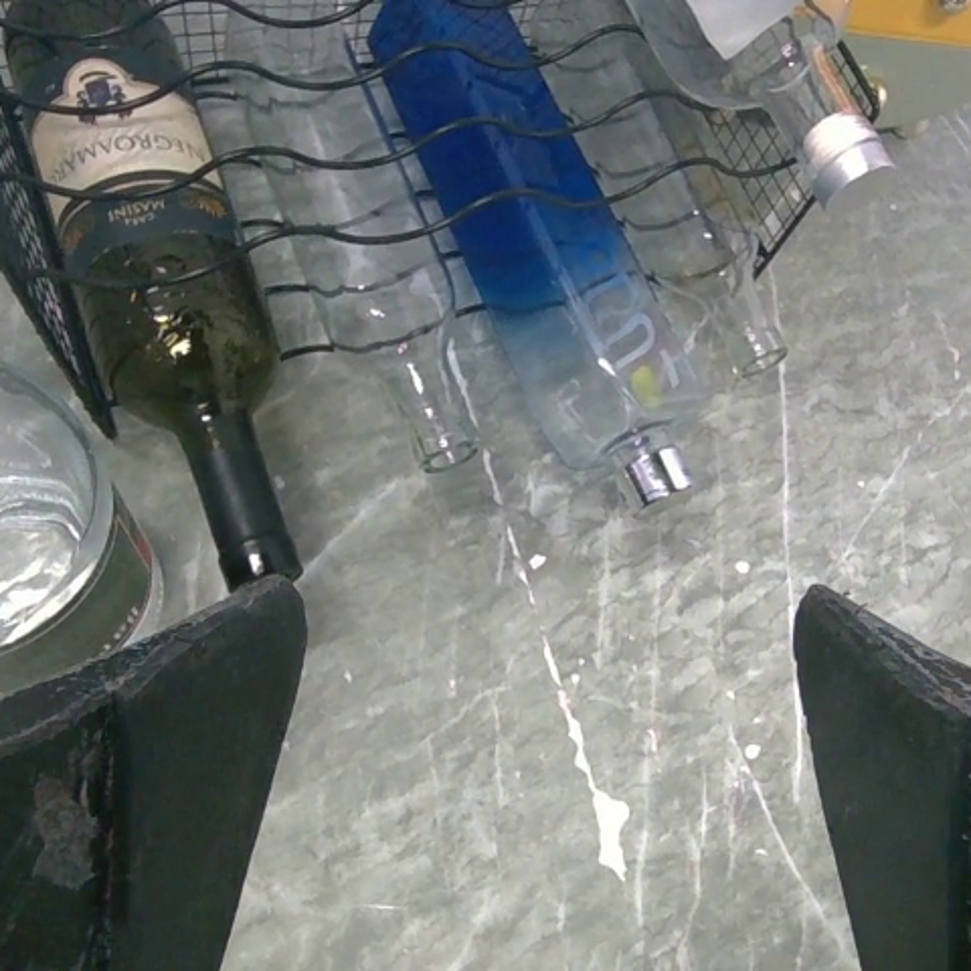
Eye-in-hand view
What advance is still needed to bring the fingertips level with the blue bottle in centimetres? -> 20.6 centimetres
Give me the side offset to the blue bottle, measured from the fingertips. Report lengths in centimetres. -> 1.7 centimetres right
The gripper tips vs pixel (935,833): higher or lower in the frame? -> higher
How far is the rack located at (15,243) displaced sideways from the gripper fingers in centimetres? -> 18.5 centimetres left
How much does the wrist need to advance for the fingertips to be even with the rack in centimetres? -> 16.4 centimetres
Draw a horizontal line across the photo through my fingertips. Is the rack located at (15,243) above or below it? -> above
